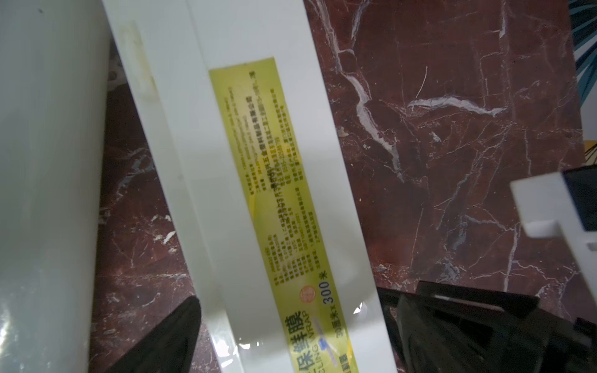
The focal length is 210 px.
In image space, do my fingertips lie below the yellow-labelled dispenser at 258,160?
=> Yes.
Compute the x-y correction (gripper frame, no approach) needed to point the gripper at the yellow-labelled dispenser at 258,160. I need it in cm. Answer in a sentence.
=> The sideways and vertical offset from the gripper's axis to the yellow-labelled dispenser at 258,160 is 1.8 cm to the left and 5.5 cm up.
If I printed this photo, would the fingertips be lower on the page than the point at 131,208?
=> Yes.
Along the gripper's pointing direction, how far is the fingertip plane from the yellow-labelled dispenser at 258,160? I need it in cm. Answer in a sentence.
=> The axial distance from the jaws to the yellow-labelled dispenser at 258,160 is 2.6 cm.
